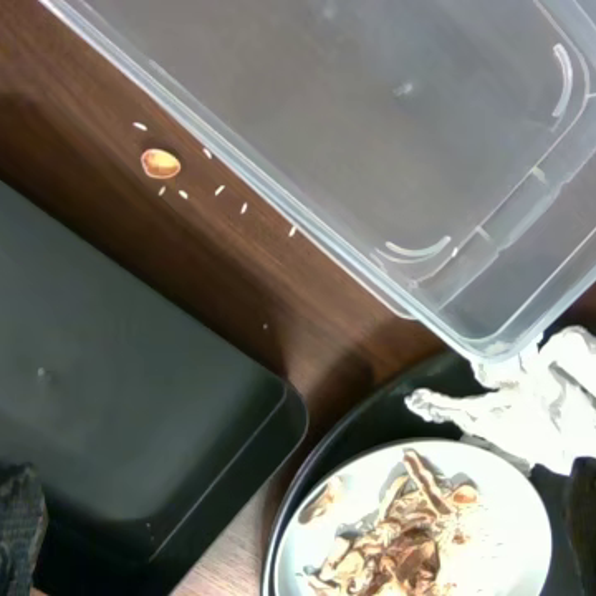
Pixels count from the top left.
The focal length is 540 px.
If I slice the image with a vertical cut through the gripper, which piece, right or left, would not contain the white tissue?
Left.

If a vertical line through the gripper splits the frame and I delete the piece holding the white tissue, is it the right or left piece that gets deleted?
Right.

